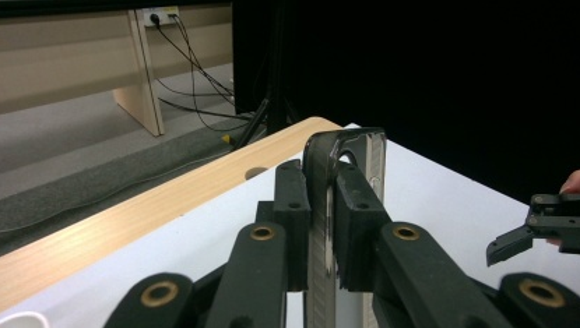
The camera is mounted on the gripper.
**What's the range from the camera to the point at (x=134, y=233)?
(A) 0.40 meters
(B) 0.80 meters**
(A) 0.40 meters

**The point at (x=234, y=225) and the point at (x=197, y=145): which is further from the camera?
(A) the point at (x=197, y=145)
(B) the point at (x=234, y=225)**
(A) the point at (x=197, y=145)

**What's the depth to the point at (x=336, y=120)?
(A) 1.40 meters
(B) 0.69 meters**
(A) 1.40 meters

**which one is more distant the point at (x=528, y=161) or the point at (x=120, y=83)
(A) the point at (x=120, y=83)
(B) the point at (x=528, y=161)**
(A) the point at (x=120, y=83)

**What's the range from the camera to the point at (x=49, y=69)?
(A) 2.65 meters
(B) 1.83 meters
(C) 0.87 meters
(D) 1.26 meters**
(D) 1.26 meters

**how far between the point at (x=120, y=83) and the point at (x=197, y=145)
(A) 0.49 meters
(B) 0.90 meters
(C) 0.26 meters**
(A) 0.49 meters

